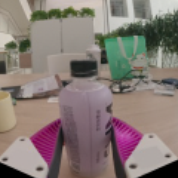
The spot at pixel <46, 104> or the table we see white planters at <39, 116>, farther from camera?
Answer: the spot at pixel <46, 104>
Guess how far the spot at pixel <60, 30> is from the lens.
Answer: 9.2 feet
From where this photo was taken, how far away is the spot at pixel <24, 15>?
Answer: 16.5 feet
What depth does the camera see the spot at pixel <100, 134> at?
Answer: 0.4 feet
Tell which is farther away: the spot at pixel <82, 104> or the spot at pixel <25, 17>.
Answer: the spot at pixel <25, 17>
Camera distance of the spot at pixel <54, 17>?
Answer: 9.0 feet
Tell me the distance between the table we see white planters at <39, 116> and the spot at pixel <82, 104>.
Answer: 1.0 feet
